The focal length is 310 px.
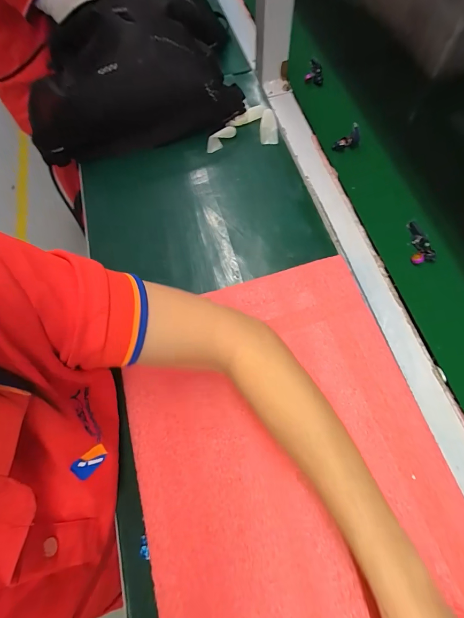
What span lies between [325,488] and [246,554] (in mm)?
101

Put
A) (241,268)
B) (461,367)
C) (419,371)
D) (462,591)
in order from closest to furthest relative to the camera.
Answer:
(462,591) → (419,371) → (241,268) → (461,367)

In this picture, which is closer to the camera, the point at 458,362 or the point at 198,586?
the point at 198,586

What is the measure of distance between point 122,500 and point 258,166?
0.429 m

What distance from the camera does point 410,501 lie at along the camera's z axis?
264mm

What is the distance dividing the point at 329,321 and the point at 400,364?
0.083m

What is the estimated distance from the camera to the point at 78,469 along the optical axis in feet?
0.763

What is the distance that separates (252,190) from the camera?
0.415 meters

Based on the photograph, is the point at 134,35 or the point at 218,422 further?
the point at 134,35

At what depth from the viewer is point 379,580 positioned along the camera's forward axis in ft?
0.698

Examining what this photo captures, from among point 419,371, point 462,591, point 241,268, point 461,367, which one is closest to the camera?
point 462,591

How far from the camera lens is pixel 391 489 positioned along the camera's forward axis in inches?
10.60

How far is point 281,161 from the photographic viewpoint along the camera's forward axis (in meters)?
0.431

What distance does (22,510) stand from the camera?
0.178 meters

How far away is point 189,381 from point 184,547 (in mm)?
137

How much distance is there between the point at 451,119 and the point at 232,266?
1.890ft

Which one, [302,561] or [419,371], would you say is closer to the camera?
[302,561]

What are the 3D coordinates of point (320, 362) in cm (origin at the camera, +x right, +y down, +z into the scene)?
(9.1, 5.4, 31.5)

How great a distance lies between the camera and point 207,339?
0.781 feet

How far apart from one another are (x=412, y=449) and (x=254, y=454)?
14.2cm

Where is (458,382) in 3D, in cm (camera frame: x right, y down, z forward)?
(32.1, 10.3, 43.3)

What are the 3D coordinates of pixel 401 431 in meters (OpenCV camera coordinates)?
(0.156, 0.112, 0.284)

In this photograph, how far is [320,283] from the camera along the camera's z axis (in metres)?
0.347
